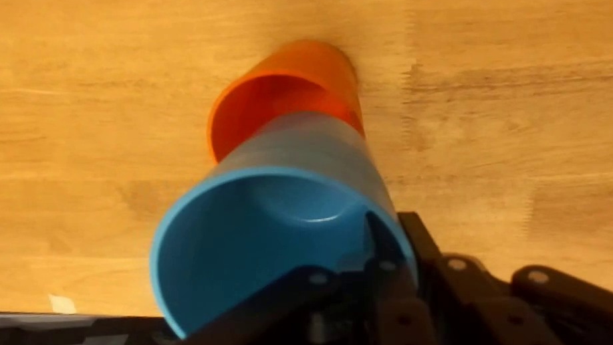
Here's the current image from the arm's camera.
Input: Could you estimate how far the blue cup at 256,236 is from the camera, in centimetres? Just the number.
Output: 20.4
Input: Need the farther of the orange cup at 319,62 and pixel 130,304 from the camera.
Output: pixel 130,304
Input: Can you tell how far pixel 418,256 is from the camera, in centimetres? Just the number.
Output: 13.8
